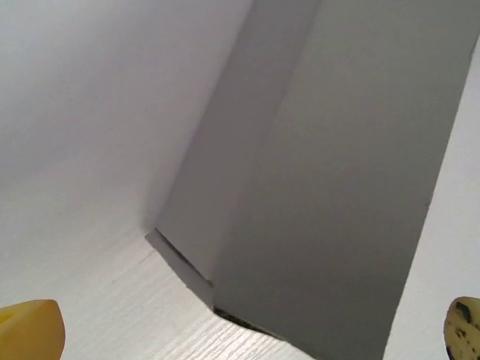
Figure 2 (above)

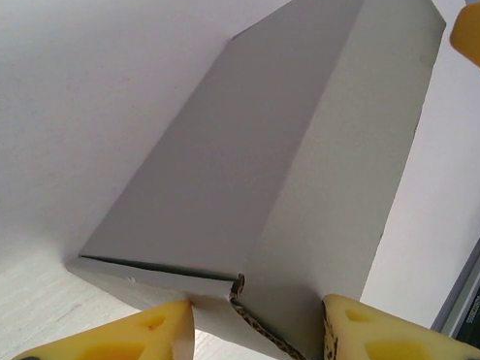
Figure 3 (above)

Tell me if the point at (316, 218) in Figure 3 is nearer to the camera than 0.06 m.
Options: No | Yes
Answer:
No
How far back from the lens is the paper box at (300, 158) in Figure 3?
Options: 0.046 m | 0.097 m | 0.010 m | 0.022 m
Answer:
0.097 m
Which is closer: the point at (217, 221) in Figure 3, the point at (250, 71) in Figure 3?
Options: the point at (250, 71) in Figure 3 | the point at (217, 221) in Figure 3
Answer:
the point at (217, 221) in Figure 3
